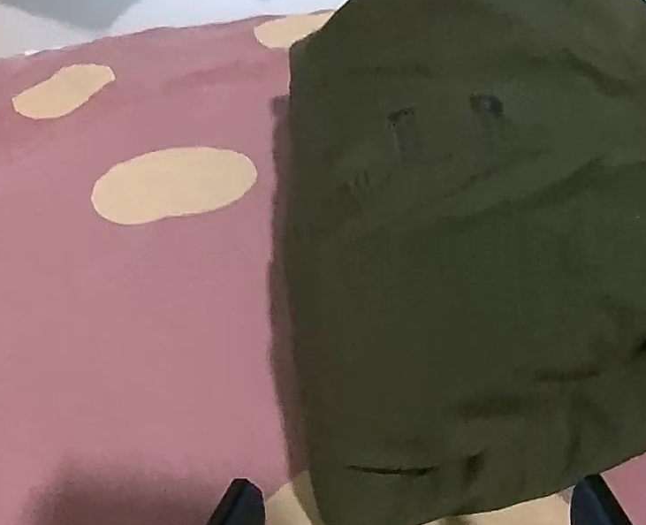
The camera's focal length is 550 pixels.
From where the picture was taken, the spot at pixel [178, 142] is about 366 millimeters away.
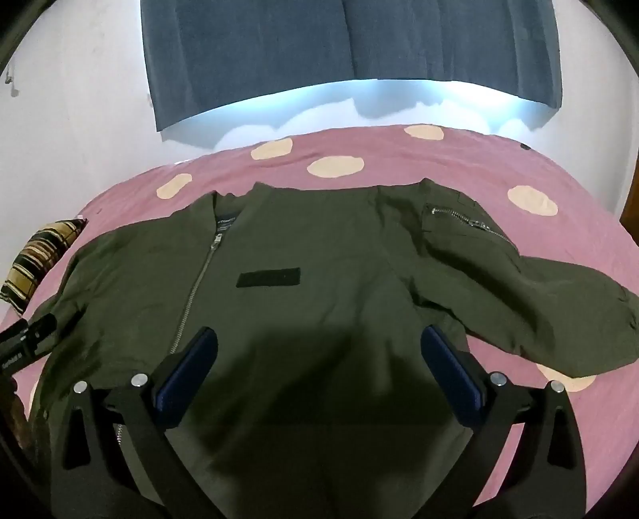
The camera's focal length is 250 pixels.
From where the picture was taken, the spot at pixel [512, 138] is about 646 millimeters away.
